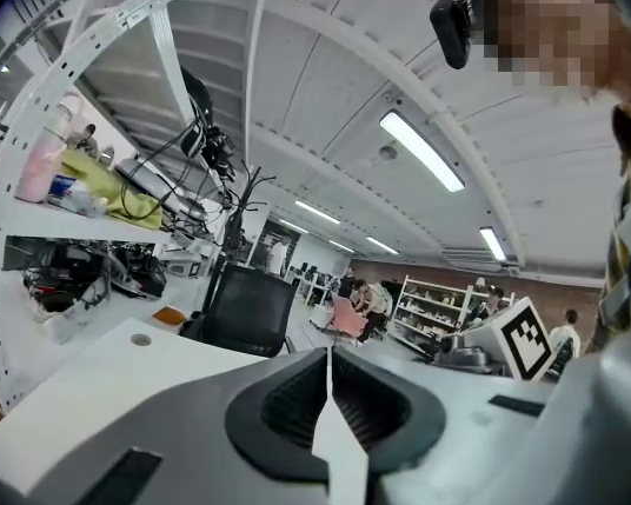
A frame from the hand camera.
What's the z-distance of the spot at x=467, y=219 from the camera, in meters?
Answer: around 2.56 m
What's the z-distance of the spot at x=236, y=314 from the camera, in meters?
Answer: around 0.97 m
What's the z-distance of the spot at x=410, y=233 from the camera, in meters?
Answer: around 4.06 m
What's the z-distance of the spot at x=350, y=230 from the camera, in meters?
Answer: around 4.97 m
